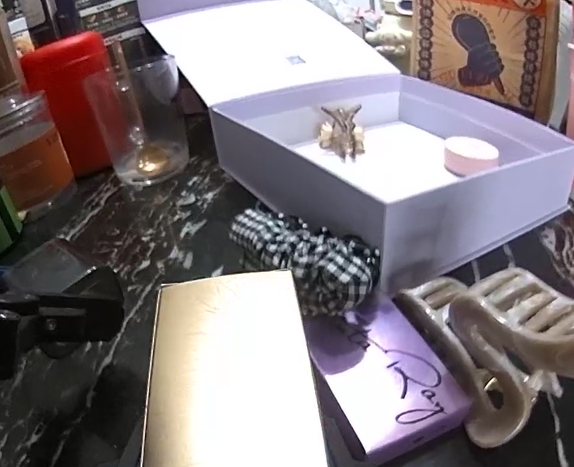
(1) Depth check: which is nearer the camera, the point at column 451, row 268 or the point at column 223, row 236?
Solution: point at column 451, row 268
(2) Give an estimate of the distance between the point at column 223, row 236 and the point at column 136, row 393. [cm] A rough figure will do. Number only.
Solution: 13
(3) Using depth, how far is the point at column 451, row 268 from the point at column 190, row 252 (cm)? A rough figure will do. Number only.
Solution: 17
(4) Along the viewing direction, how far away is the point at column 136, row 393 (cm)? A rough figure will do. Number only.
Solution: 17
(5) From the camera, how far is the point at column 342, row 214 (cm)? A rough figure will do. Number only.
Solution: 22
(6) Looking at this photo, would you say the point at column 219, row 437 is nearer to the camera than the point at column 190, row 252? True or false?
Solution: True.
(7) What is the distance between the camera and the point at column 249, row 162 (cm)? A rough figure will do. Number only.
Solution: 31
